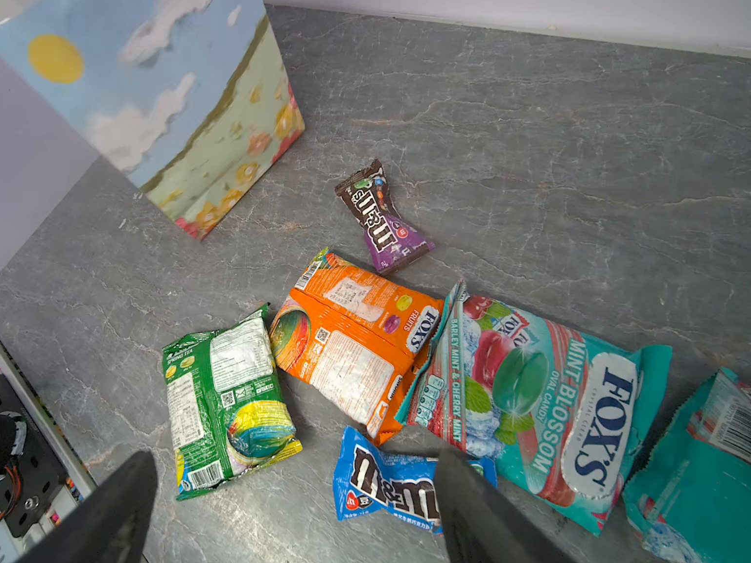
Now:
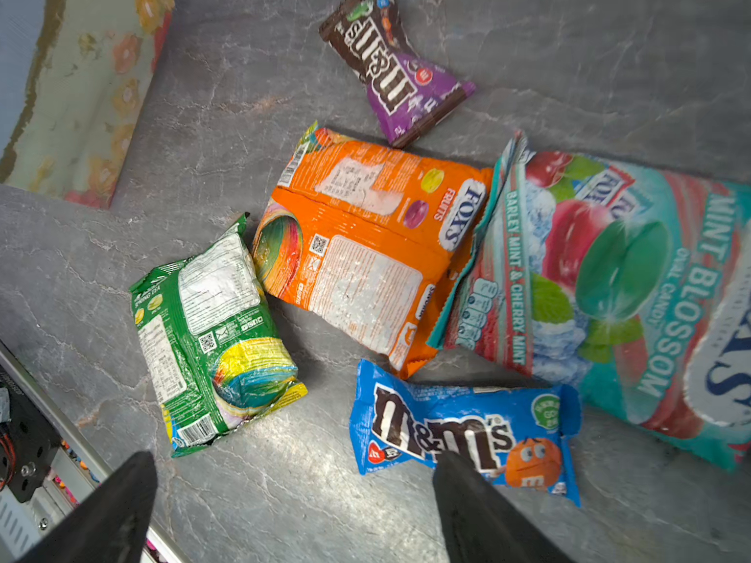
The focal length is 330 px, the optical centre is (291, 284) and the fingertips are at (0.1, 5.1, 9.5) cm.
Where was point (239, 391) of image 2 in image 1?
[248, 443]
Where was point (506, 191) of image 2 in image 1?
[451, 317]
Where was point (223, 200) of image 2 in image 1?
[249, 290]
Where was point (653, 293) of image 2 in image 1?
[539, 399]
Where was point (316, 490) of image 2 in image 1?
[300, 538]
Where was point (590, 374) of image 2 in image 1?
[503, 452]
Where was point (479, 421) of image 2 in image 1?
[429, 482]
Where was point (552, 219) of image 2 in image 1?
[478, 340]
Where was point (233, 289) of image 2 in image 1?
[253, 359]
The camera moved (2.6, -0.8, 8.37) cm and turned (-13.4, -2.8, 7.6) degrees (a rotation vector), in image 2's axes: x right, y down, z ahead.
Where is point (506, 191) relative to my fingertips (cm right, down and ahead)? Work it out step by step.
Match in image 1: (451, 317)
Lens distortion: small
With the camera's turn undone = (451, 317) rotated by (13.4, 2.8, -7.6) degrees = (471, 216)
Disparity in x = 471 − 506 = -35 px
Pixels from centre = 471 − 291 = 180 px
Depth = (focal length × move right − pixels from centre × move ahead) ÷ disparity = (330 × 2.6 − 180 × 8.37) ÷ (-35) = (858 − 1506.6) ÷ (-35) = -648.6 ÷ (-35) = 18.5 cm
Right of the camera ≈ 12.0 cm
Down from the camera ≈ -4.9 cm
Offset = (right, down, depth) − fingertips = (12.0, -4.9, 18.5) − (0.1, 5.1, 9.5) = (11.9, -10.0, 9.0) cm
Between the fingers? no
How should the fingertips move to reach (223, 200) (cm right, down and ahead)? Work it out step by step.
Match in image 1: (249, 290)
Lens distortion: small
With the camera's turn undone = (249, 290) rotated by (13.4, 2.8, -7.6) degrees = (261, 217)
Disparity in x = 261 − 223 = 38 px
Pixels from centre = 261 − 291 = -30 px
Depth = (focal length × move right − pixels from centre × move ahead) ÷ disparity = (330 × 2.6 − (-30) × 8.37) ÷ 38 = (858 − (-251.1)) ÷ 38 = 1109.1 ÷ 38 = 29.2 cm
Right of the camera ≈ -6.0 cm
Down from the camera ≈ -7.0 cm
Offset = (right, down, depth) − fingertips = (-6.0, -7.0, 29.2) − (0.1, 5.1, 9.5) = (-6.1, -12.1, 19.7) cm
Between the fingers? no
